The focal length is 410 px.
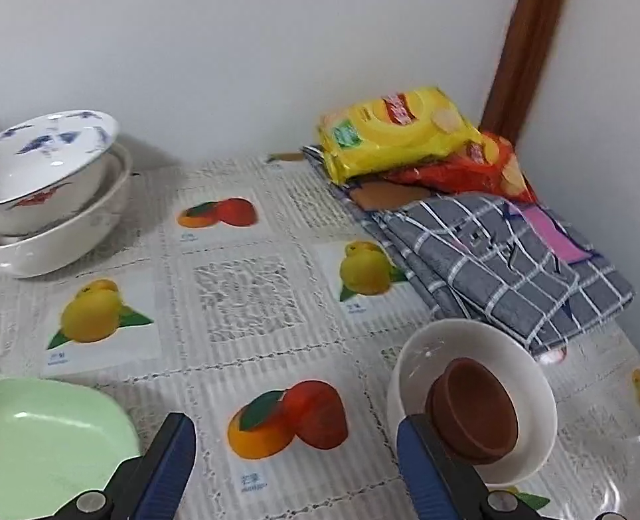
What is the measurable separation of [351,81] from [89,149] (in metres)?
0.344

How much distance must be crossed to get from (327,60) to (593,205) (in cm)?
44.0

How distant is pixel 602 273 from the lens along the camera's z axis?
389 mm

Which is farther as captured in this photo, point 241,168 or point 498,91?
point 498,91

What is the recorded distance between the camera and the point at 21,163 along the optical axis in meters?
0.349

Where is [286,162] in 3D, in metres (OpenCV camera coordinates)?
(-0.042, -0.126, 0.516)

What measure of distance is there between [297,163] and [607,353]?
17.06 inches

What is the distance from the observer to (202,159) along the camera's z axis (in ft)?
1.639

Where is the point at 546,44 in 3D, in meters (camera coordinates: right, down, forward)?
(0.365, -0.362, 0.520)

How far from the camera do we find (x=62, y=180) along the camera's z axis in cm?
26.9

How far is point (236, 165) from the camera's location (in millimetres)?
493

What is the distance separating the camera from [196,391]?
26.2 centimetres

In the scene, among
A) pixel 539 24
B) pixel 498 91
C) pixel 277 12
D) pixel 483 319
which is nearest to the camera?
pixel 483 319

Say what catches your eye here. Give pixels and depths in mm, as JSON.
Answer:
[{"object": "green plate", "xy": [28, 454], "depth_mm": 189}, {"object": "brown dish", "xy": [476, 408], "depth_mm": 237}, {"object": "worktop", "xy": [250, 288], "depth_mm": 342}]

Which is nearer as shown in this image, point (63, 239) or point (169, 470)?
point (169, 470)

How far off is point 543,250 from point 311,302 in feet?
0.873

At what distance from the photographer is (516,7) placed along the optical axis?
51.5 cm

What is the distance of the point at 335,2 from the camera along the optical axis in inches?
17.25
